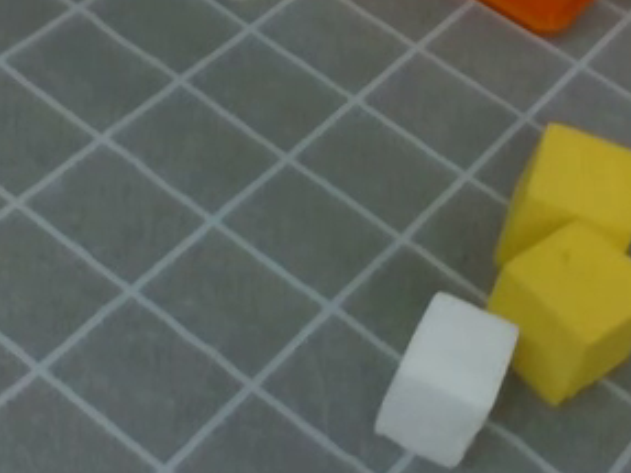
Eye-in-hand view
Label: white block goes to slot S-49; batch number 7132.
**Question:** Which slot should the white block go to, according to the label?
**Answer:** Slot S-49

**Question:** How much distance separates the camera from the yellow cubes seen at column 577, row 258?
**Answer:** 404 millimetres

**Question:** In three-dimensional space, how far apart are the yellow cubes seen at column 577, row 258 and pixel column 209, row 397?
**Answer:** 118 millimetres

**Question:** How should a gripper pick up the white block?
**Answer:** Grip it gently by two opposite sides.

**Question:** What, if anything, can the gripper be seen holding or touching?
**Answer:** Nothing can be seen being held or touched by a gripper.

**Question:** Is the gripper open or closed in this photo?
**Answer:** It can't be told, because no gripper fingers are visible.

